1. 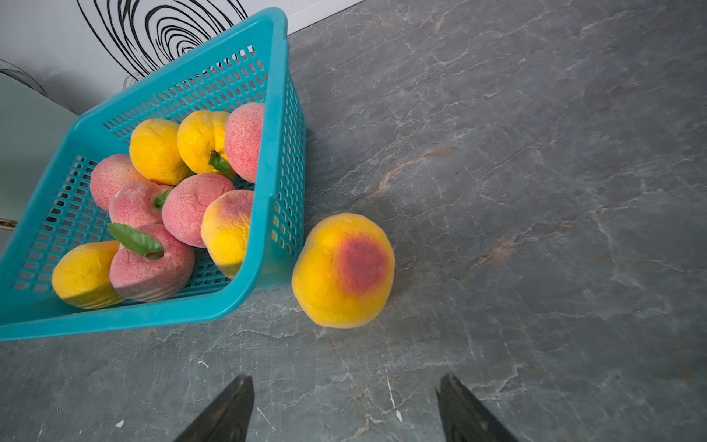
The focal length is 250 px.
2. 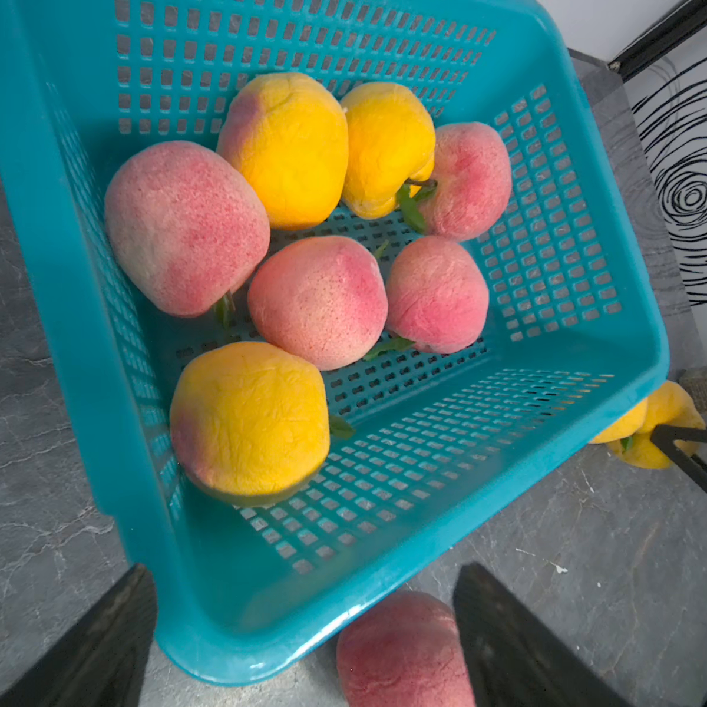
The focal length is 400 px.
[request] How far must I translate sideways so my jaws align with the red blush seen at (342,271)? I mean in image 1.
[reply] 0.3 centimetres left
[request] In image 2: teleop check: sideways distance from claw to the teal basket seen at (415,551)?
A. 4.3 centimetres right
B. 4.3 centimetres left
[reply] A
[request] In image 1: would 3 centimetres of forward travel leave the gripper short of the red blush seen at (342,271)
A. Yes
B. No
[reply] A
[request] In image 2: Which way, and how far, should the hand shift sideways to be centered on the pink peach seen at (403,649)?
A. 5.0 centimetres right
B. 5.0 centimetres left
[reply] A
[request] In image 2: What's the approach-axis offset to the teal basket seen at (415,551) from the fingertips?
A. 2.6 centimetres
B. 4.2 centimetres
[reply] B
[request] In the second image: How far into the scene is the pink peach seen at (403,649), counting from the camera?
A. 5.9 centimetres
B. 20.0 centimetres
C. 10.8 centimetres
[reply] B
